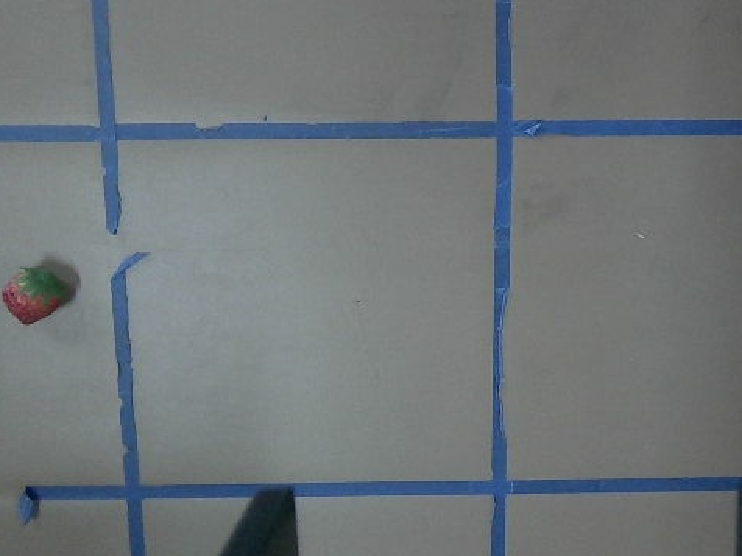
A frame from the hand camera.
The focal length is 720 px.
Along the tool axis, the red strawberry located at [35, 293] sits beyond the tool tip by 272mm.
Laterally, the red strawberry located at [35, 293] lies away from the gripper tips by 269mm to the left.
